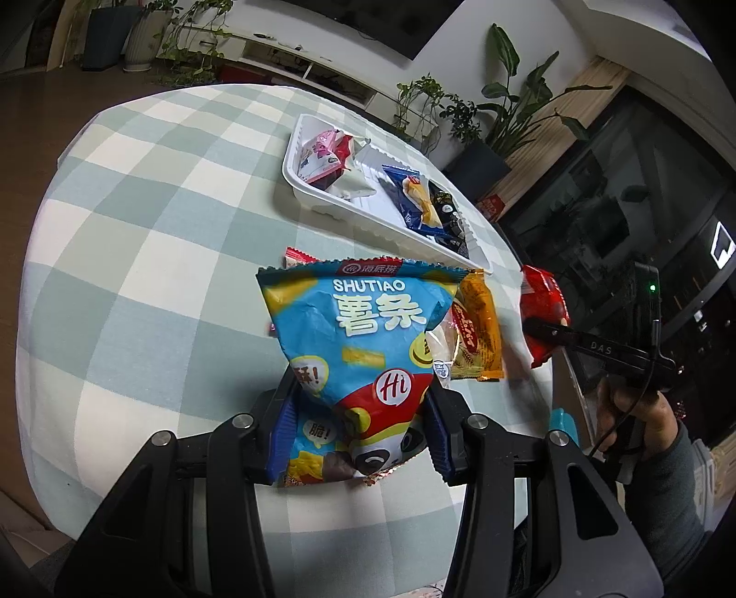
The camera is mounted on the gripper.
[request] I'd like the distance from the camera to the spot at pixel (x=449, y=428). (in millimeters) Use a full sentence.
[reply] The z-distance from the camera to the spot at pixel (x=449, y=428) is 74 mm.
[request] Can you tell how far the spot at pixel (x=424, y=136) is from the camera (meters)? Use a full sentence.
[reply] The distance between the lens and the spot at pixel (x=424, y=136) is 1.889 m.
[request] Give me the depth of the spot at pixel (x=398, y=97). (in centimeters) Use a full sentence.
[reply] Relative to the camera, the spot at pixel (x=398, y=97) sits at a depth of 167.2 cm.
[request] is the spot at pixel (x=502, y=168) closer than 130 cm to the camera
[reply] No.
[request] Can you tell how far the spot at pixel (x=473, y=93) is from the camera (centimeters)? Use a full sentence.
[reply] The spot at pixel (x=473, y=93) appears at a camera distance of 181.6 cm.
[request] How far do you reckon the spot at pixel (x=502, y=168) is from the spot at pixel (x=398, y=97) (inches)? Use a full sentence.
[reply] Between the spot at pixel (x=502, y=168) and the spot at pixel (x=398, y=97), the distance is 40.9 in.
